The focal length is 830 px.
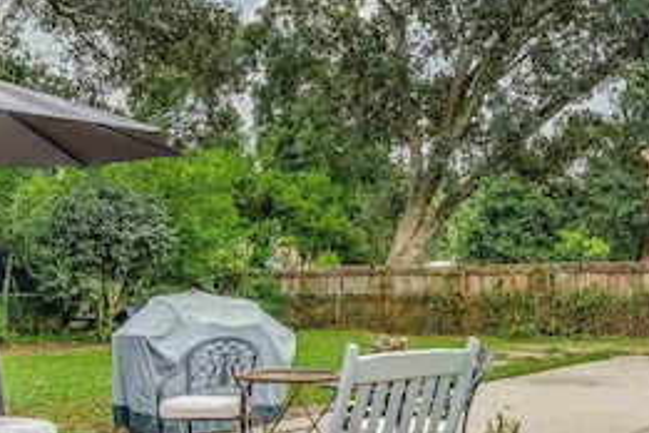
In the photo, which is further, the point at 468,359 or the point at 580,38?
the point at 580,38

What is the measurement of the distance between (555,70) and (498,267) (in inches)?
173

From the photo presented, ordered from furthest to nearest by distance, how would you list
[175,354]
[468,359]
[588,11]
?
[588,11] → [175,354] → [468,359]

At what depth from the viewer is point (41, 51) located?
12.3 m

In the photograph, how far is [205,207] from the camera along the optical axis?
558 inches

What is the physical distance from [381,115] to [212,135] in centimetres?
381

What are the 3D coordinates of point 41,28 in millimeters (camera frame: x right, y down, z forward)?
(-3778, -2508, 12140)

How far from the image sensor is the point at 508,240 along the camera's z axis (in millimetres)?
16976

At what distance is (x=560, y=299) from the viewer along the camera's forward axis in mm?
13719

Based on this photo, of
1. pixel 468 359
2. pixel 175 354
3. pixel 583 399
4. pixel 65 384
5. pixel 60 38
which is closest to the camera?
pixel 468 359

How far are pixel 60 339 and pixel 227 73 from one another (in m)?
4.89

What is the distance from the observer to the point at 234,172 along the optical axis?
1667 cm

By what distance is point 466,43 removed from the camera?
16.7 metres

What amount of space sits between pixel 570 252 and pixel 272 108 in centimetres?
732

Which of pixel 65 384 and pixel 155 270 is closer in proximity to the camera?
pixel 65 384

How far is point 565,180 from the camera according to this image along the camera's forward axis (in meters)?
17.3

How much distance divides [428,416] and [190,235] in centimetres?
1109

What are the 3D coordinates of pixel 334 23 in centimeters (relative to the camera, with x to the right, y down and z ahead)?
(27, -374, 1674)

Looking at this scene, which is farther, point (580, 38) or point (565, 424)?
point (580, 38)

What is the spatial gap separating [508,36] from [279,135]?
5.21 m

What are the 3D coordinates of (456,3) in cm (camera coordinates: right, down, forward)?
(267, -417, 1656)

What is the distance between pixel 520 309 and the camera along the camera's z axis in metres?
14.0

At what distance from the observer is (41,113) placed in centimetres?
374
